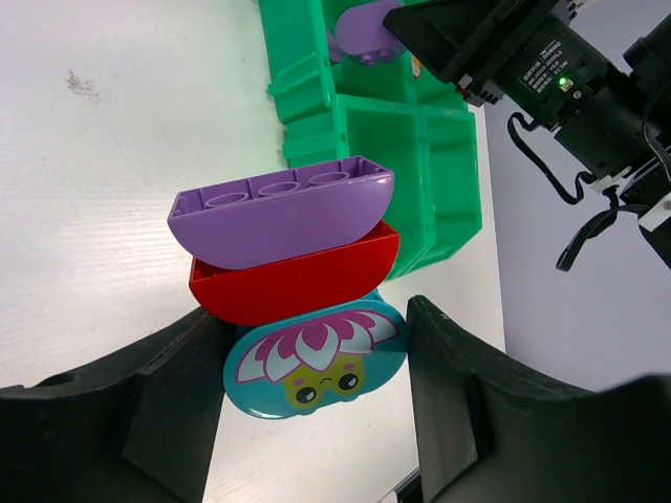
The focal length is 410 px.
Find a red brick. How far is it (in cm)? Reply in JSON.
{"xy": [294, 281], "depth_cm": 11.8}
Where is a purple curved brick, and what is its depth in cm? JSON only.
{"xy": [278, 215], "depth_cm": 10.8}
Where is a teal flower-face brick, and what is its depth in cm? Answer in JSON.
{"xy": [315, 365], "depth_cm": 13.1}
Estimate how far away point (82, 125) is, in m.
0.273
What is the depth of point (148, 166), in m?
0.303
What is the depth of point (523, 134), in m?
0.699
